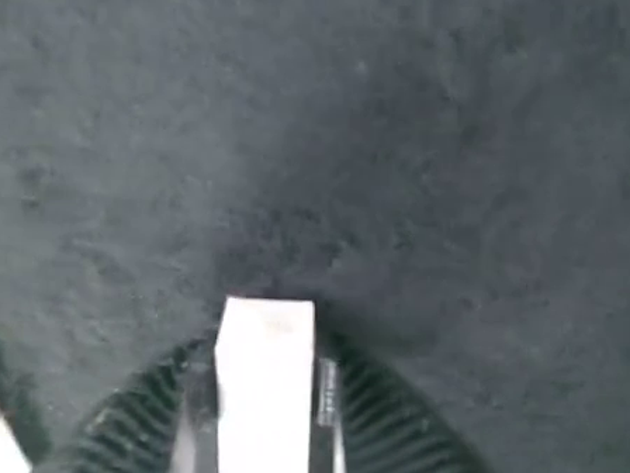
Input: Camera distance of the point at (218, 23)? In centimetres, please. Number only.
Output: 9.9
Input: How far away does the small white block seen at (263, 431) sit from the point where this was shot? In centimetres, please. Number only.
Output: 11.9
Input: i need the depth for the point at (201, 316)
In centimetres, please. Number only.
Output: 12.5
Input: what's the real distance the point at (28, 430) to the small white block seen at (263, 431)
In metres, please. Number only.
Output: 0.059
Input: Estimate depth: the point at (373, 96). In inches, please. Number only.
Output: 4.1
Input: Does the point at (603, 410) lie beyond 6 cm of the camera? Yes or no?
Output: Yes.
